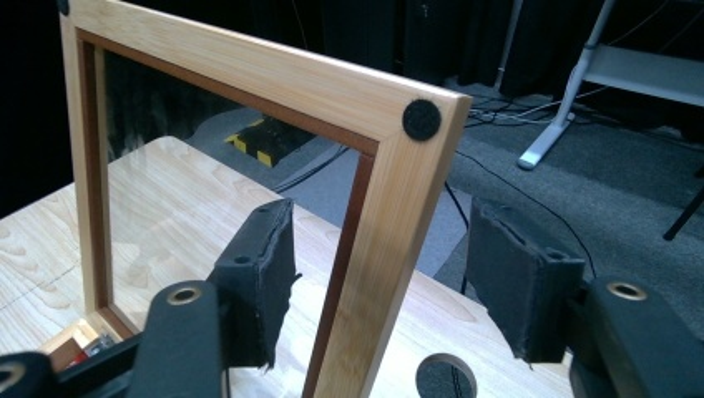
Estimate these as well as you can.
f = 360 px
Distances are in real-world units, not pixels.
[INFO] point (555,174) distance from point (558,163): 83 mm
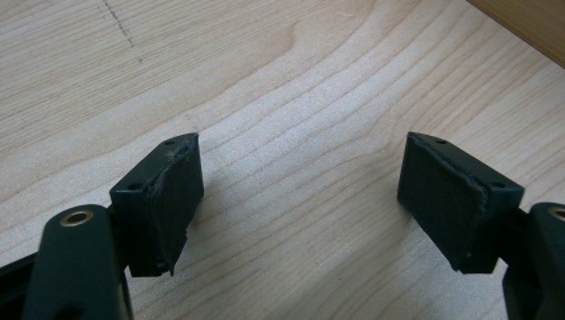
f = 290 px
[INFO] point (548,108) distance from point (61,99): 202 mm
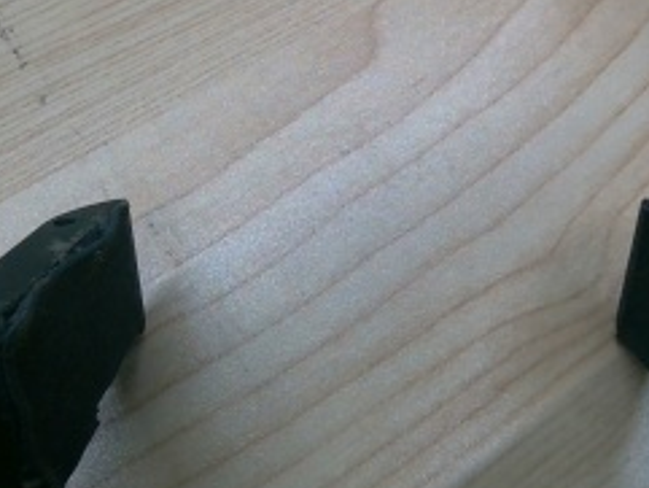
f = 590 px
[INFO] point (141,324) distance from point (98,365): 19 mm
